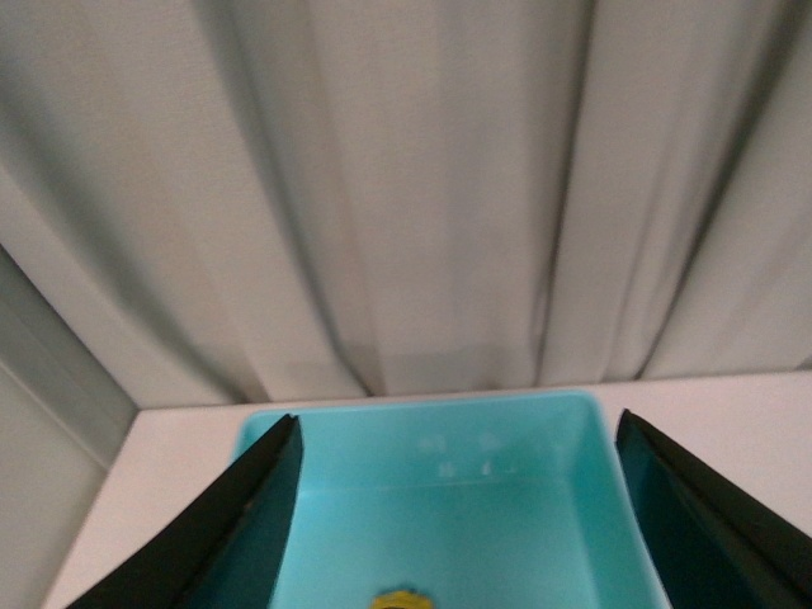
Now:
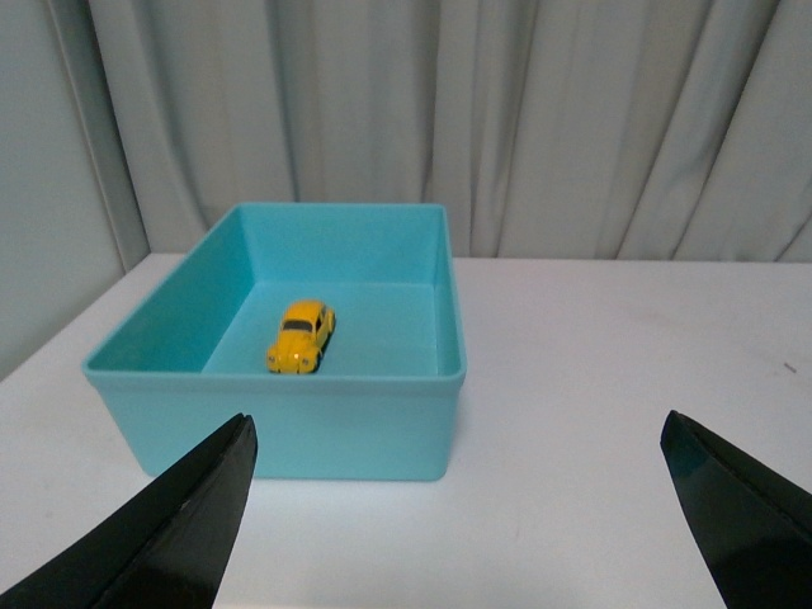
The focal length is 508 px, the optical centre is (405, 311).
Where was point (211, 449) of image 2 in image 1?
on the gripper
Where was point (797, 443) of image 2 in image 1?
out of view
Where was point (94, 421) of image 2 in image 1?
hidden
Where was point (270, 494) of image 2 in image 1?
out of view
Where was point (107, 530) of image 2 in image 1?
on the gripper
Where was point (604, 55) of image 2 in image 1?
out of view
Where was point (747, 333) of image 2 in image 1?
out of view
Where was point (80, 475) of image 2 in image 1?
out of view
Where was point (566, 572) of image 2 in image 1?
out of view
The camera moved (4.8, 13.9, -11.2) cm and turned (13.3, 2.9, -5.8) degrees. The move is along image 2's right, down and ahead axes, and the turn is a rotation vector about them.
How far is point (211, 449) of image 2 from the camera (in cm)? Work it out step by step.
In image 1: it moves with the camera, so can't triangulate
Estimated depth: about 8.6 cm
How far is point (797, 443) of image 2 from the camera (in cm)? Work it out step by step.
In image 1: out of view, so can't triangulate
Estimated depth: about 44.1 cm
